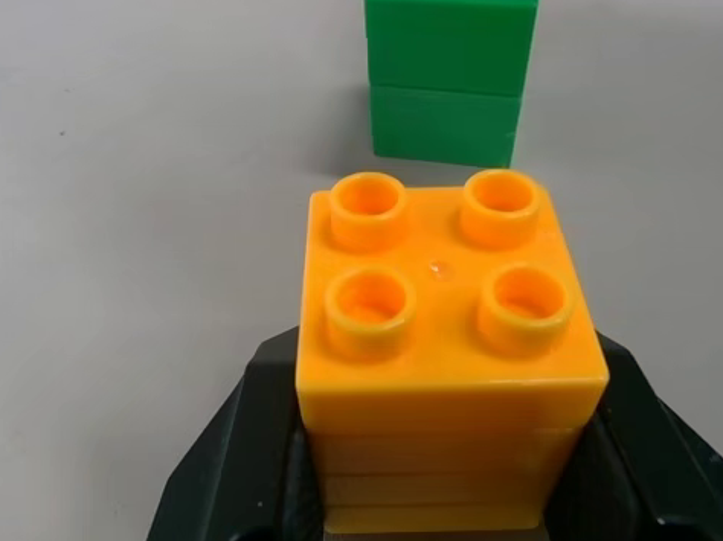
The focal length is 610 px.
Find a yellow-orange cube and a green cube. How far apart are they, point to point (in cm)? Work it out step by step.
Yellow-orange cube: at (444, 337), depth ≈ 6.5 cm
Green cube: at (455, 57), depth ≈ 9.3 cm
Gap in the image plane ≈ 4.3 cm
Depth gap = 9.3 − 6.5 = 2.8 cm
Straight-line distance = √(gap in the image plane² + depth gap²) = √(4.3² + 2.8²) = 5.1 cm
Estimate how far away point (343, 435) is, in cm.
6.8
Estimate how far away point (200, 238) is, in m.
0.10
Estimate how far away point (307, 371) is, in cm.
6.3
